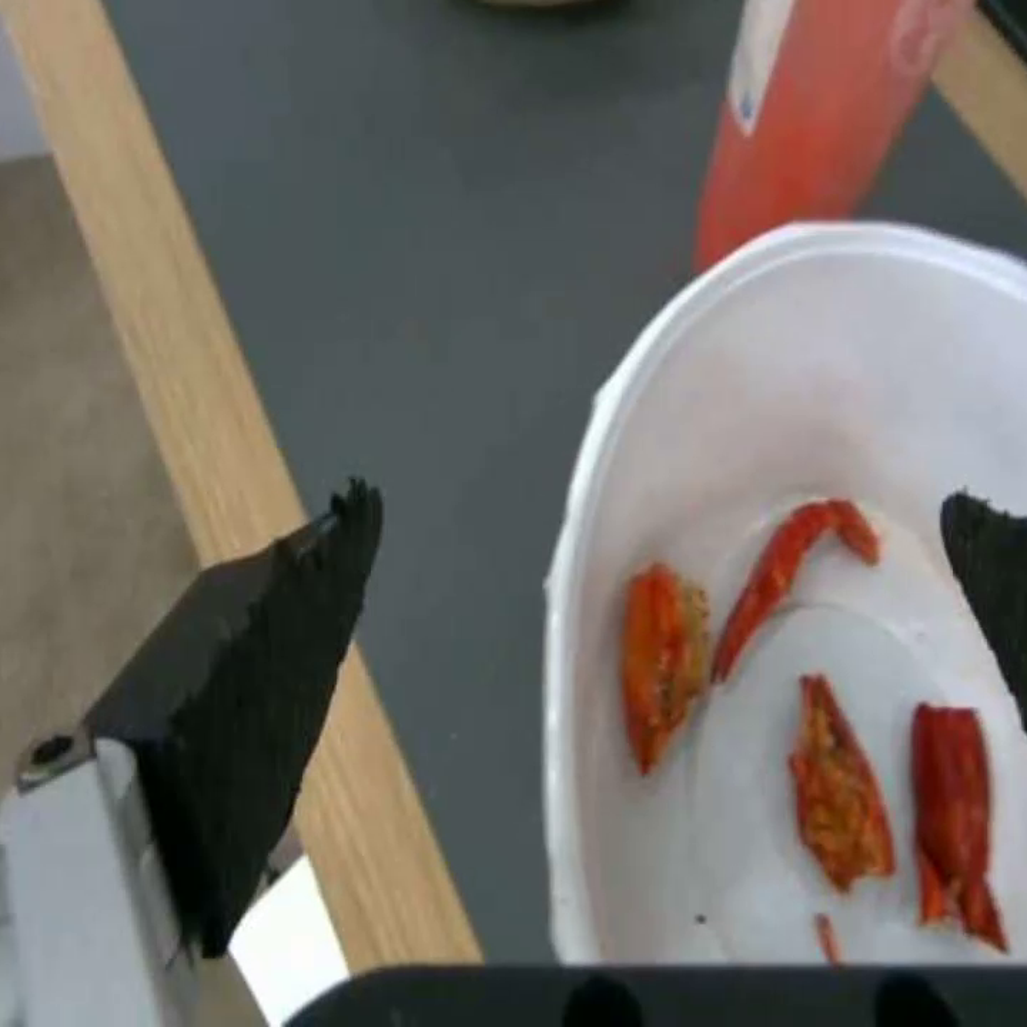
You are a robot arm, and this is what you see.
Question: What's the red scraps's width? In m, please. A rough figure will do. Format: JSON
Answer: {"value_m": 0.03}

